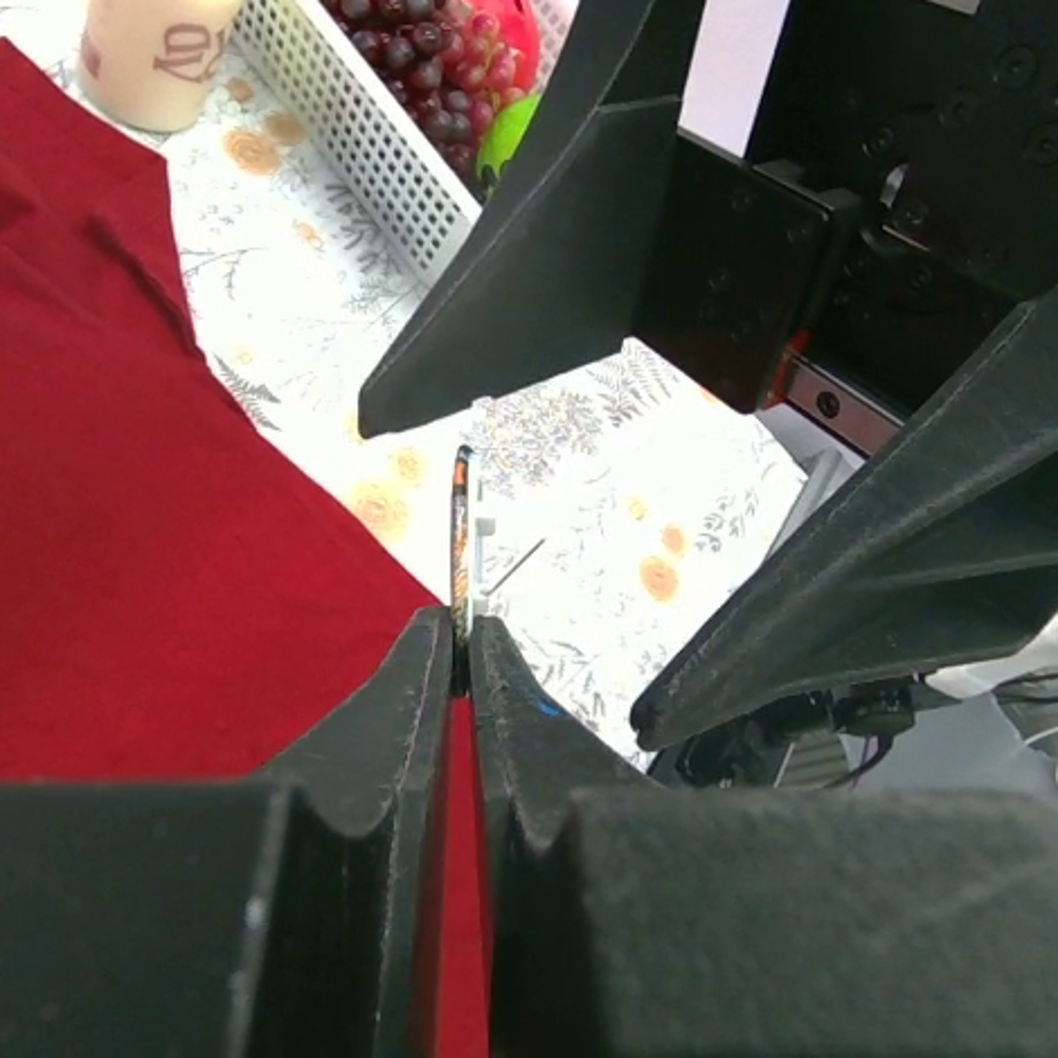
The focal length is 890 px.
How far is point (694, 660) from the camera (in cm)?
13.0
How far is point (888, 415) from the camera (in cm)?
17.9
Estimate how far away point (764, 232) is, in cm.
17.9
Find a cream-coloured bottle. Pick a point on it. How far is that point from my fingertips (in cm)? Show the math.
Where the fingertips would meet: at (460, 633), depth: about 14.9 cm
Cream-coloured bottle: at (158, 32), depth: about 48.6 cm
Forward = object depth - fingertip depth = 48.6 - 14.9 = 33.7 cm
Right of the fingertips: about -17.1 cm
Down from the fingertips: about -29.2 cm
Straight-line distance = sqrt(forward^2 + right^2 + down^2) = sqrt(33.7^2 + (-17.1)^2 + (-29.2)^2) = 47.8 cm
